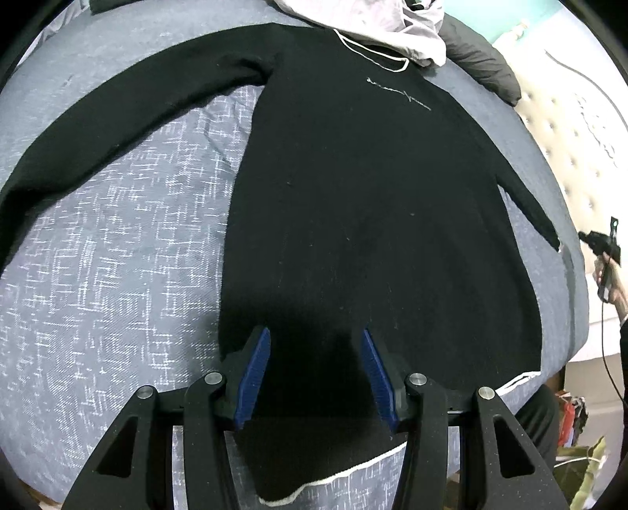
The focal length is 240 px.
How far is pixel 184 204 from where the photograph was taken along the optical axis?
0.483 ft

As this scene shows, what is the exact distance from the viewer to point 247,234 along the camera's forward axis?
15.4cm

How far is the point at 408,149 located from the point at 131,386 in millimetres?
328

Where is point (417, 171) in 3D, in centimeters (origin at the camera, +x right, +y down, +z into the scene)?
(10.9, -10.5, 23.1)

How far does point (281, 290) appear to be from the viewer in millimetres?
150

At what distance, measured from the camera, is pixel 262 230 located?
15.7cm

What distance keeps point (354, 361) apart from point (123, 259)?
0.170m

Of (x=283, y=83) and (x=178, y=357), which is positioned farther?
(x=283, y=83)

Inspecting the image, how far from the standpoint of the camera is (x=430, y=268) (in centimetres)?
19.9

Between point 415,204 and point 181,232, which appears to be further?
point 415,204

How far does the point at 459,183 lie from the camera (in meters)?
0.261

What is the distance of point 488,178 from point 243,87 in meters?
0.378

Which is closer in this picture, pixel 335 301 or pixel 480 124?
pixel 335 301

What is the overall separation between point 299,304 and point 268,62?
24.5cm

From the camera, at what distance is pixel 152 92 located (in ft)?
0.467

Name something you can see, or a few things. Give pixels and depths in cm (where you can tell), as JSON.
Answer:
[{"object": "pale grey garment", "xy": [376, 23]}, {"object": "black long-sleeved sweater", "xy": [353, 219], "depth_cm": 18.3}, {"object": "blue-grey bed", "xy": [117, 255], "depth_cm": 12.0}]

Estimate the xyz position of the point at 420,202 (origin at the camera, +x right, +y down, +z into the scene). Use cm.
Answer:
(10.3, -6.5, 21.8)

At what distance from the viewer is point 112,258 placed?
0.388 feet
